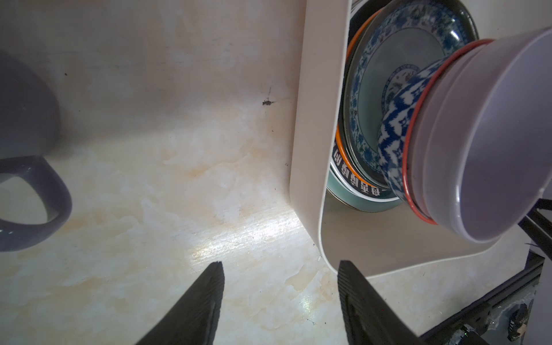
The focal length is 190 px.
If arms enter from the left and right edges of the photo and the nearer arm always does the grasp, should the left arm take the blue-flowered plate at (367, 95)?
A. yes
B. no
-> B.
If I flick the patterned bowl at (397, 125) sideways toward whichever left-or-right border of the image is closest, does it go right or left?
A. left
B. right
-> B.
